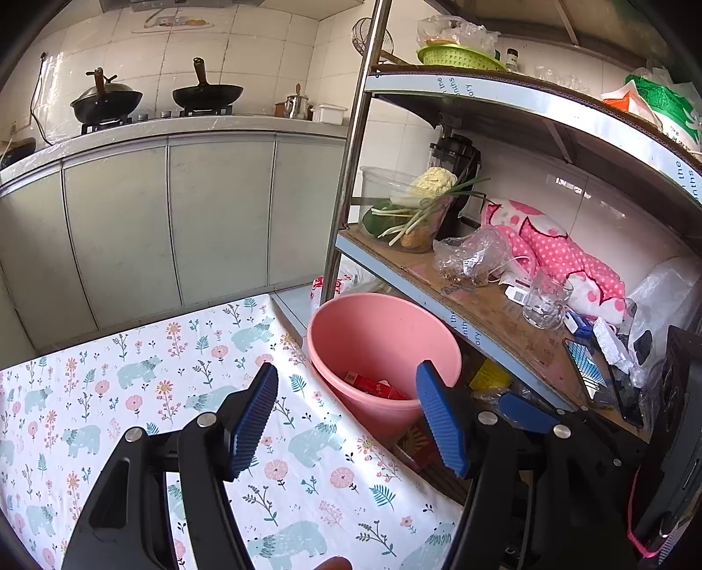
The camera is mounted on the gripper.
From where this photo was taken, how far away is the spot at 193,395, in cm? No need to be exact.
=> That's 25cm.
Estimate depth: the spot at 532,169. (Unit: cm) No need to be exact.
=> Maybe 56cm.
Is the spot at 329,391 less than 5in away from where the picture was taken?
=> no
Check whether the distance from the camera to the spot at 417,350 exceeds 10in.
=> yes
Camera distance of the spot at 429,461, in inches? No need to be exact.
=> Close to 18in.
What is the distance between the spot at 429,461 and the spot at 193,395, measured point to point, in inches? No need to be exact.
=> That's roughly 18in.
